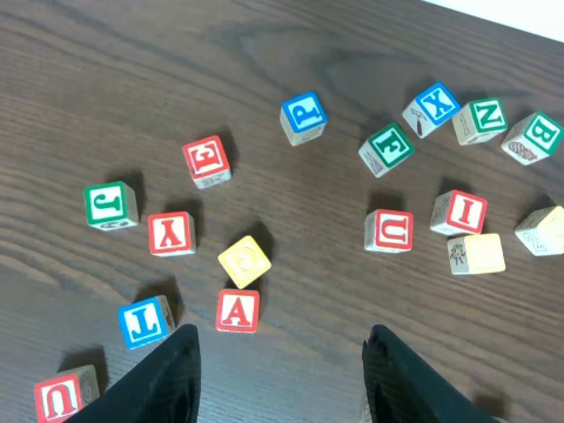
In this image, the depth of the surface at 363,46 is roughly 35.9 cm.
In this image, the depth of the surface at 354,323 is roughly 31.4 cm.
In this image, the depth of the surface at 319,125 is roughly 31.0 cm.
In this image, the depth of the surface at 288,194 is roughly 32.9 cm.
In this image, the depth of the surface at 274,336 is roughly 30.8 cm.
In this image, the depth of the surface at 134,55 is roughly 34.2 cm.
